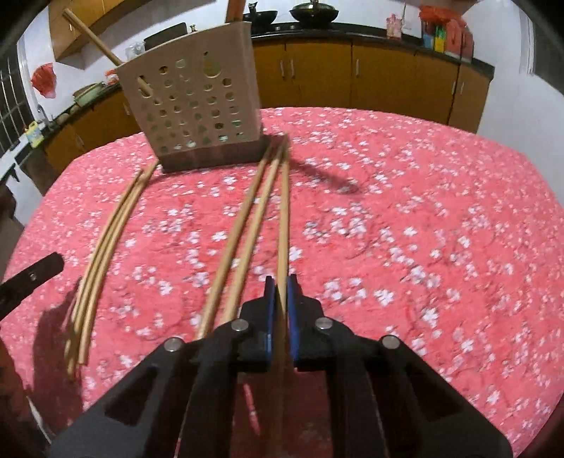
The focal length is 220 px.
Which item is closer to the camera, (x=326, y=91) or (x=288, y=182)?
(x=288, y=182)

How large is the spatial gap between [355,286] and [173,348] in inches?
4.16

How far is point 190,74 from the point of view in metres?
0.138

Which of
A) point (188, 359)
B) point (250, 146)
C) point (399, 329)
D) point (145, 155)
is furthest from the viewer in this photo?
point (145, 155)

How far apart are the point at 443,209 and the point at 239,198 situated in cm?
18.7

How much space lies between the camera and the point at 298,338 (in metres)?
0.073

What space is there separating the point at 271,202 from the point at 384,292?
4.34 inches

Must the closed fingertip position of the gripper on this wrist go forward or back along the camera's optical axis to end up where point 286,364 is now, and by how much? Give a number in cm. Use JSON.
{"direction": "back", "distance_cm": 2.8}

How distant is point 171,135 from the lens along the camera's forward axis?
0.625 ft

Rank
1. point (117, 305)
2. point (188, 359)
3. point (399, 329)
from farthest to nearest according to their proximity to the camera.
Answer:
point (117, 305) > point (399, 329) > point (188, 359)

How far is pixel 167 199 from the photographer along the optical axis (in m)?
0.194

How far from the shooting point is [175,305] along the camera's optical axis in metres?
0.127

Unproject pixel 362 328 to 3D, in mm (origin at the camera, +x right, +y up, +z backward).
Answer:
(46, -56, -108)

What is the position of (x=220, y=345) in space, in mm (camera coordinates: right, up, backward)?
(-21, -41, -66)

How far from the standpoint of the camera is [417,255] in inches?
5.22

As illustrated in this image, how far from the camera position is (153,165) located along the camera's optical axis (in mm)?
240

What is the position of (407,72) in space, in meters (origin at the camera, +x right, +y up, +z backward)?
(0.780, 0.977, -0.898)

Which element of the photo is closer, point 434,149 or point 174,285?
point 174,285

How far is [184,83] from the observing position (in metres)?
0.144

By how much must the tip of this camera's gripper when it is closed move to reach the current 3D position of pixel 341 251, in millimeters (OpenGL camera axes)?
(39, 22, -13)

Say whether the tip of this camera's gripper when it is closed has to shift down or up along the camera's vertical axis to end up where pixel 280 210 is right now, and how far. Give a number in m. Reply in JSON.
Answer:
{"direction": "up", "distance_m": 0.052}

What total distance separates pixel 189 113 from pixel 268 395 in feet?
0.752

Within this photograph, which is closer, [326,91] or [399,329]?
[399,329]

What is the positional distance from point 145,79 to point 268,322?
21.8 centimetres

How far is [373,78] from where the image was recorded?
0.985 metres

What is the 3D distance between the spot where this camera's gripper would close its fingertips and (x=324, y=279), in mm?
26

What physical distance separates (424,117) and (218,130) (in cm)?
158.0
